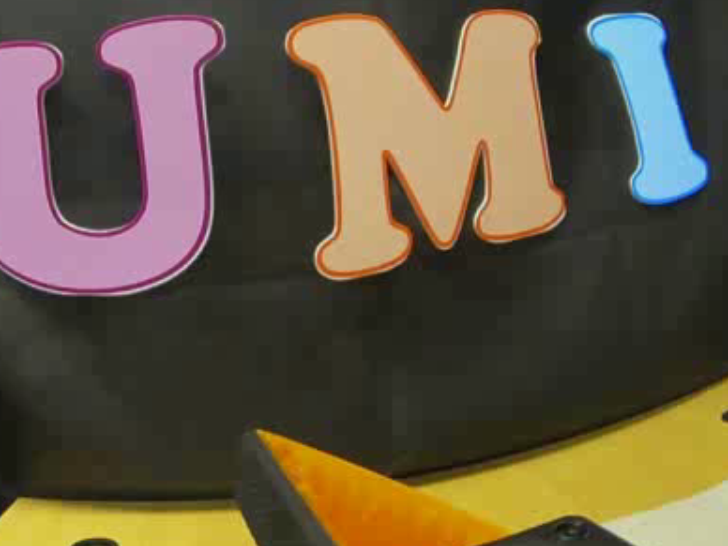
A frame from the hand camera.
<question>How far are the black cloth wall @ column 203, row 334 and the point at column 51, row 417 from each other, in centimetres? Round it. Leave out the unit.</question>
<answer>22</answer>
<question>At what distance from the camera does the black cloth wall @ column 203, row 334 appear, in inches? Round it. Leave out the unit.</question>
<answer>26</answer>
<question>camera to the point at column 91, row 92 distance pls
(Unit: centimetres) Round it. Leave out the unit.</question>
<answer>57</answer>
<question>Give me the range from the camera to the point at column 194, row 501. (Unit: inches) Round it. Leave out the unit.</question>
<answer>31</answer>
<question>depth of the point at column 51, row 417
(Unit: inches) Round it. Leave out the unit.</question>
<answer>25</answer>
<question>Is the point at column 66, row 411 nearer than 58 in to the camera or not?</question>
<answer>yes</answer>
